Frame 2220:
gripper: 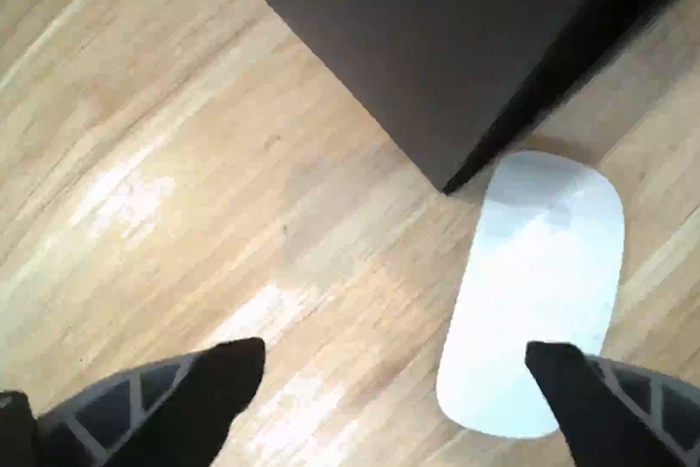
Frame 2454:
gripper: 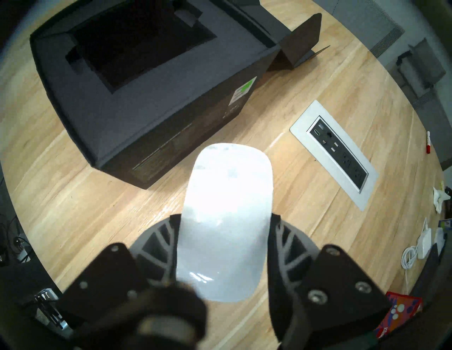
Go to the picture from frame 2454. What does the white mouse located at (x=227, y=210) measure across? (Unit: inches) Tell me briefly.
Around 2.2 in across.
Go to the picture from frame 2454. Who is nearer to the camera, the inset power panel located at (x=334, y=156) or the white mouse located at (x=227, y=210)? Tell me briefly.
Closer: the white mouse
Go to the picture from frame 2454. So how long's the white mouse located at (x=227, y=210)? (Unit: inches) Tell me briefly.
It measures roughly 4.3 in.
